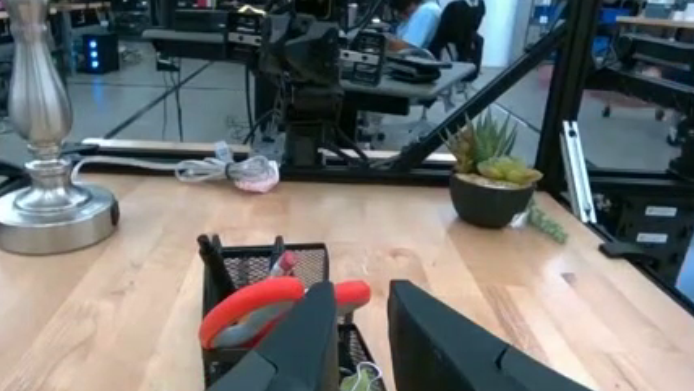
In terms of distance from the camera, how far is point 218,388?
0.205 ft

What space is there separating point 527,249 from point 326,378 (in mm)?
576

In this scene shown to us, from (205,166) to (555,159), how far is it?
49.9cm

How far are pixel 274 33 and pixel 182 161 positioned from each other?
11.32 inches

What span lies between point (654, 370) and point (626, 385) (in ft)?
0.121

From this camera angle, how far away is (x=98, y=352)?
37.5cm

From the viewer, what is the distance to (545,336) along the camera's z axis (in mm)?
447

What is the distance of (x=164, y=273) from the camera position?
491 millimetres

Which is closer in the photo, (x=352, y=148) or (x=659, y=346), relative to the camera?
(x=659, y=346)

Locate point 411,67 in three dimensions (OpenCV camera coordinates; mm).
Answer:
(150, -305, 1272)

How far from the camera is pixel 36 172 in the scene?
0.515m

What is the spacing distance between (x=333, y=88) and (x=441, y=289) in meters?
0.339

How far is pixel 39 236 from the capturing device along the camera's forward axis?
0.497 meters

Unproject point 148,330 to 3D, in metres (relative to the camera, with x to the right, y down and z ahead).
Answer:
(-0.160, 0.108, 0.408)

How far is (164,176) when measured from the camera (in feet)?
2.406

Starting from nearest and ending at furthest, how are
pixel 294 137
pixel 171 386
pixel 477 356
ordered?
pixel 477 356 → pixel 171 386 → pixel 294 137

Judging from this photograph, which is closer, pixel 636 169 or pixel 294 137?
pixel 294 137

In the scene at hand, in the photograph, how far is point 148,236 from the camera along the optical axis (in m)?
0.561

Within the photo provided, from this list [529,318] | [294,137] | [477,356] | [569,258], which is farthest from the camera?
[294,137]

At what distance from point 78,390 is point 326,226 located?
338mm

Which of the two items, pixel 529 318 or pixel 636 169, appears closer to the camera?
pixel 529 318

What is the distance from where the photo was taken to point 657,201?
0.813m

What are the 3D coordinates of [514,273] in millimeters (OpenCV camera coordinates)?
(171, 80, 550)
